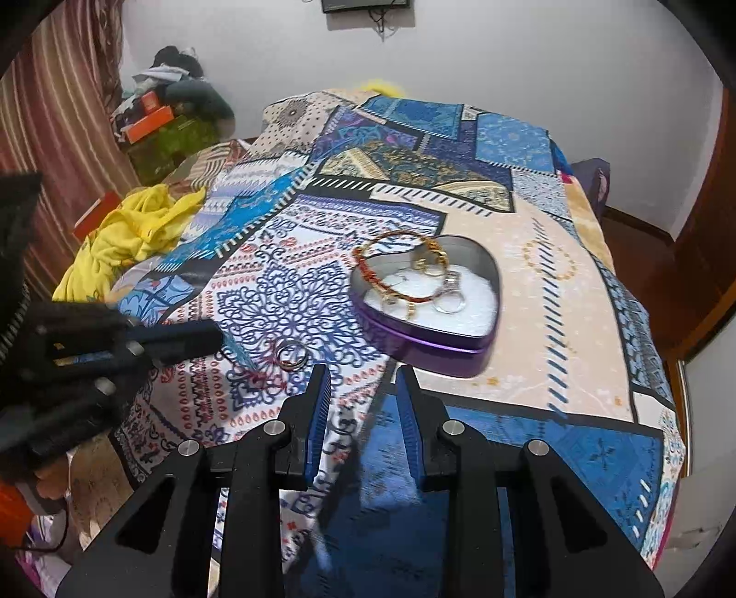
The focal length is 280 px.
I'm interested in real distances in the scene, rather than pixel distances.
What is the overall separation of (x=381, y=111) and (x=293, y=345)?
68.0 cm

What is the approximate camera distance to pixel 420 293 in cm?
18.4

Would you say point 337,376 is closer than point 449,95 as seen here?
Yes

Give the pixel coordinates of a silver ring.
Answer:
(290, 355)

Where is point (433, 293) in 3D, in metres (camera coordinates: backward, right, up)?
(-0.182, 0.049, 0.007)

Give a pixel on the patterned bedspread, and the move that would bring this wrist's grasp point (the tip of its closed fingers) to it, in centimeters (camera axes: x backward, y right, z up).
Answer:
[294, 294], offset (-9.3, -5.2, 4.4)

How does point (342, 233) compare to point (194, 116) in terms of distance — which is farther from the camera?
point (194, 116)

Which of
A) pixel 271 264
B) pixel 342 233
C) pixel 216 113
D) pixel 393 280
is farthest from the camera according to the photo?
pixel 216 113

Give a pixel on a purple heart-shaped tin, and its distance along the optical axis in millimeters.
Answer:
(427, 340), 146 millimeters

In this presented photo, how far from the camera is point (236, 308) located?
0.21 meters

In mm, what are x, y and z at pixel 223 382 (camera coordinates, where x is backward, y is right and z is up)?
(-164, -87, -50)

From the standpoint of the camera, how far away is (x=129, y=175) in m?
1.19

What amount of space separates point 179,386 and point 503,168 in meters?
0.66

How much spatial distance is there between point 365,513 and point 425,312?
0.12m

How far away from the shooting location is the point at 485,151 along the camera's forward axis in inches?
21.10

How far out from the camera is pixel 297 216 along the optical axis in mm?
288

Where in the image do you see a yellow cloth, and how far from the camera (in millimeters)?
[123, 239], 461 millimeters

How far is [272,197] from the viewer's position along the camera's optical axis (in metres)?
0.31

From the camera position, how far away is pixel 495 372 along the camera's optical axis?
0.494 ft

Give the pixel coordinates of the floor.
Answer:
[644, 257]

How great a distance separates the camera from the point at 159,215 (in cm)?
53.7

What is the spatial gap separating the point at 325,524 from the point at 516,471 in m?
0.10
